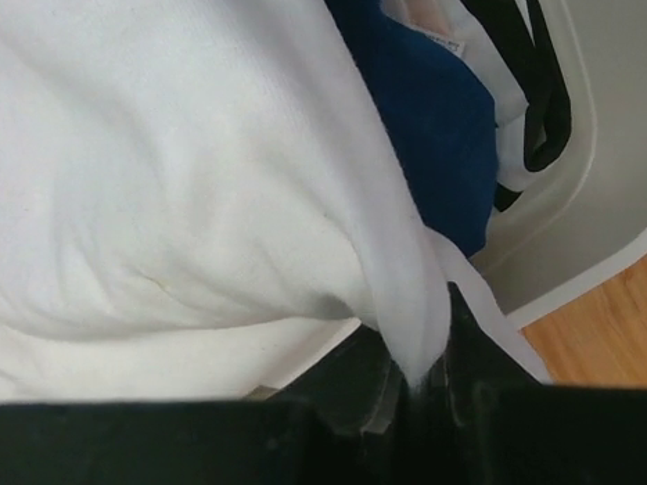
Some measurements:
Guess how far the point at (160, 153) is from the lens. [m]
0.122 m
Roughly how much farther back than the point at (381, 402) is the point at (543, 327)? [m]
0.236 m
Which is at less depth: the point at (395, 81) or the point at (335, 295)?
The point at (335, 295)
